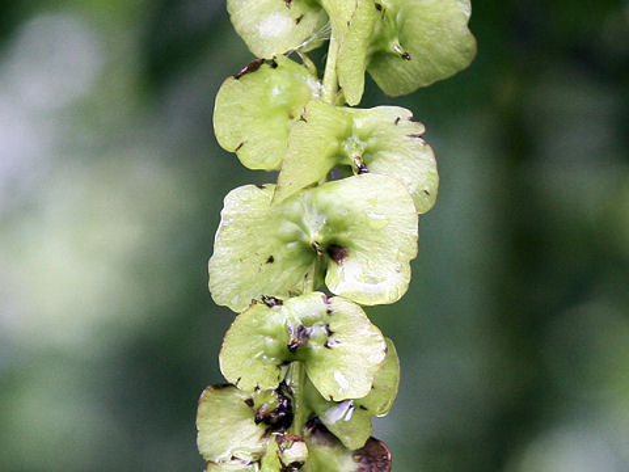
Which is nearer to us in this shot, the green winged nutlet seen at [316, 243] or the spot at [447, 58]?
The green winged nutlet seen at [316, 243]
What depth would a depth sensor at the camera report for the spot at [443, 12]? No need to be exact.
15cm
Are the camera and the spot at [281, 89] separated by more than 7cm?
Yes
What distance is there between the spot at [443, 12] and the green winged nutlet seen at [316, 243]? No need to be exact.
4cm
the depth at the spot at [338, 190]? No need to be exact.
14cm
